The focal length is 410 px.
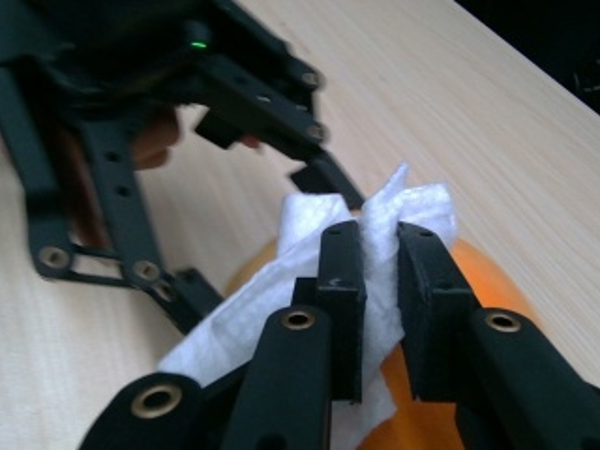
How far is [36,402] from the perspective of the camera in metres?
0.178

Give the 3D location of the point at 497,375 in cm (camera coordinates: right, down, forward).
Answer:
(2.7, 2.1, 5.3)

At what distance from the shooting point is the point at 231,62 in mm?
142

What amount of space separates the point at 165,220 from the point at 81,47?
14.4cm

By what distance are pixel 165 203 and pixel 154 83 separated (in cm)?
13.4

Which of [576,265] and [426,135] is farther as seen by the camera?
[426,135]

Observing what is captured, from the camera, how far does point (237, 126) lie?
159 millimetres

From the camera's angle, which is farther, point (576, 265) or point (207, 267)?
point (576, 265)

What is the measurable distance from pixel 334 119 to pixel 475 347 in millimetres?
301

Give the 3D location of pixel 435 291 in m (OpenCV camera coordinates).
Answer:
(0.023, 0.011, 0.068)

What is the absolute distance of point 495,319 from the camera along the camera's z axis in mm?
64

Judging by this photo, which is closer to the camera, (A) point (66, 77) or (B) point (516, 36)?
(A) point (66, 77)

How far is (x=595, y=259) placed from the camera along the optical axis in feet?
0.981

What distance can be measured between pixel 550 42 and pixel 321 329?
5.615 ft

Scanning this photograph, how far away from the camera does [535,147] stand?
14.98 inches

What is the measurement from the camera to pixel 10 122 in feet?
0.355

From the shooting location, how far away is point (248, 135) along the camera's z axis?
17.4 cm
